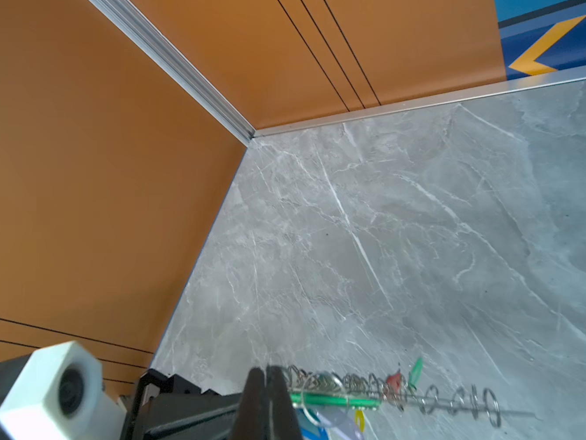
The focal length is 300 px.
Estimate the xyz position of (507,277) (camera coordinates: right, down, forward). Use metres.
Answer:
(0.236, 0.059, 0.356)

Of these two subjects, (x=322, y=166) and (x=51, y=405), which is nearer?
(x=51, y=405)

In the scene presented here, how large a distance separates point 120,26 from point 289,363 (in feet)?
2.393

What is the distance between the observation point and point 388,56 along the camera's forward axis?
0.514 m

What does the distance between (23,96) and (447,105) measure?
0.755 m

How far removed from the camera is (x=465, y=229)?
40.3 centimetres

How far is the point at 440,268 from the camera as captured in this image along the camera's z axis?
1.312 feet

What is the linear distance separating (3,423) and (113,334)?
0.650m

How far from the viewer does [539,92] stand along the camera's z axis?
42.4 cm

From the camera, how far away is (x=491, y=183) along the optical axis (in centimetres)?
40.9

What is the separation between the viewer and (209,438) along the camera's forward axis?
0.150 m

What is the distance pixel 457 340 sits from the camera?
357mm

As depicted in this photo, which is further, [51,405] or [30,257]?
[30,257]

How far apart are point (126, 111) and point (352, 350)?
0.646 meters

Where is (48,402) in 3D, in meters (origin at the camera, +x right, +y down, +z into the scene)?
(-0.100, 0.070, 0.113)

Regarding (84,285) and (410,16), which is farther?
(84,285)

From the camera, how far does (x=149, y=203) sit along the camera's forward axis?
688mm
